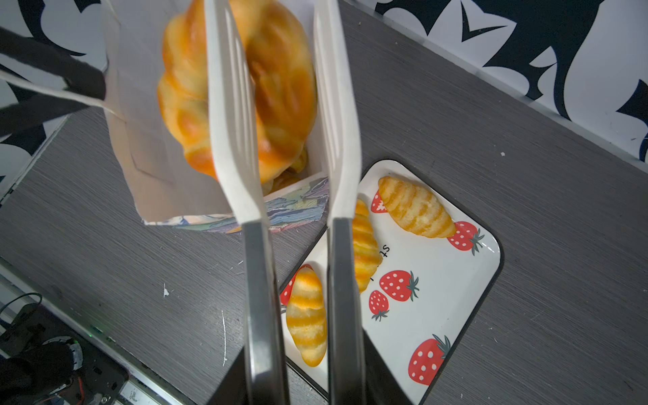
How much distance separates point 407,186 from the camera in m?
0.360

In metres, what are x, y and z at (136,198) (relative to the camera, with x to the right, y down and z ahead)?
(-0.102, -0.004, 0.135)

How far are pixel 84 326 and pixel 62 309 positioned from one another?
0.046 metres

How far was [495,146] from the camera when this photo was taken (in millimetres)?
414

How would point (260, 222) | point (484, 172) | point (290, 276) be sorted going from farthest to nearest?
point (484, 172) > point (290, 276) > point (260, 222)

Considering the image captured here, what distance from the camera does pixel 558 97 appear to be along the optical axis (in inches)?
16.67

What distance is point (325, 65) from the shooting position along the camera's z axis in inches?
3.10

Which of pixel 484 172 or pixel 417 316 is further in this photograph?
pixel 484 172

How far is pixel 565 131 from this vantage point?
42.0 cm

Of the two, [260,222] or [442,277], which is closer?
[260,222]

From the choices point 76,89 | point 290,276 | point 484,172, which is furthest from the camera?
point 484,172

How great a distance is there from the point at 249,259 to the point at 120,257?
43.9cm

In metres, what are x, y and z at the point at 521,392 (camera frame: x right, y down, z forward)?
(0.336, 0.276, 0.358)

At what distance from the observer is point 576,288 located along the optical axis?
1.249 ft

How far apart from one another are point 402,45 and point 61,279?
71.8 centimetres

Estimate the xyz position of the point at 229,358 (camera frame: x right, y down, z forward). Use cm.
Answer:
(-12.6, 22.9, 36.1)

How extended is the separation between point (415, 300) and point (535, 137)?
36.2cm

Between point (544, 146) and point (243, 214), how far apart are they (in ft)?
1.897

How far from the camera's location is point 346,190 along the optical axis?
0.070 meters

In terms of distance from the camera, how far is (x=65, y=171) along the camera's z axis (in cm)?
40.1

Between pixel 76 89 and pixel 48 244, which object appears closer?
pixel 76 89

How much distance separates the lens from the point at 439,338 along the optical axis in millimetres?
361

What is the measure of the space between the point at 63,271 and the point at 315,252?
1.376 feet
